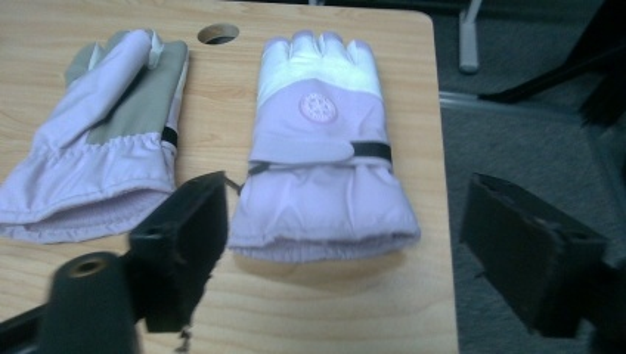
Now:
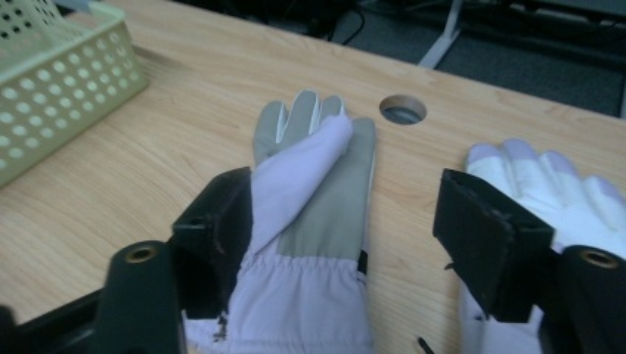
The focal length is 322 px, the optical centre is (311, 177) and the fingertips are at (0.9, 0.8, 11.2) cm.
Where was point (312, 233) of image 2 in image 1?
[119, 123]
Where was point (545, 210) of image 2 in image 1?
[306, 61]
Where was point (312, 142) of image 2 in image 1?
[111, 56]
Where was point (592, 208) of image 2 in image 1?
[344, 55]
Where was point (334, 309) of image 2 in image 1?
[133, 162]
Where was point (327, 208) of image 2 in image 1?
[133, 105]
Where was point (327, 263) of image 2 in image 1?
[131, 138]
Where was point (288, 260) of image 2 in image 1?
[97, 146]
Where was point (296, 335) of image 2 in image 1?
[96, 187]
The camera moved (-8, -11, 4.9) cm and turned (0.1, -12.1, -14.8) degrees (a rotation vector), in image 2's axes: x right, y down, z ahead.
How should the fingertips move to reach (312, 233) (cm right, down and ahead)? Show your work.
In image 1: (119, 123)
Lens distortion: small
With the camera's turn undone = (119, 123) rotated by (-0.1, 12.1, 14.8) degrees = (219, 94)
Shift in y = 94 − 233 = -139 px
Pixels from centre = 94 − 177 = -83 px
Depth = (focal length × move down − pixels from centre × move ahead) ÷ shift = (322 × (-11) − (-83) × 4.9) ÷ (-139) = (-3542 − (-406.7)) ÷ (-139) = -3135.3 ÷ (-139) = 22.6 cm
Right of the camera = (x − centre x) × depth ÷ focal length = (312 − 311) × 22.6 ÷ 322 = 0.1 cm
Down from the camera = (y − centre y) × depth ÷ focal length = (233 − 177) × 22.6 ÷ 322 = 3.9 cm
Offset = (right, down, depth) − fingertips = (0.1, 3.9, 22.6) − (0.9, 0.8, 11.2) = (-0.8, 3.1, 11.4) cm
Would the fingertips close on that exact spot? no
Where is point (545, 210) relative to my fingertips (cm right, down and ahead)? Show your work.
In image 1: (306, 61)
Lens distortion: small
With the camera's turn undone = (306, 61) rotated by (-0.1, 12.1, 14.8) degrees = (405, 70)
Shift in x = 405 − 545 = -140 px
Pixels from centre = 405 − 311 = 94 px
Depth = (focal length × move right − pixels from centre × move ahead) ÷ shift = (322 × (-8) − 94 × 4.9) ÷ (-140) = (-2576 − 460.6) ÷ (-140) = -3036.6 ÷ (-140) = 21.7 cm
Right of the camera ≈ 16.0 cm
Down from the camera ≈ 2.2 cm
Offset = (right, down, depth) − fingertips = (16.0, 2.2, 21.7) − (0.9, 0.8, 11.2) = (15.1, 1.4, 10.5) cm
Would the fingertips close on that exact spot? no
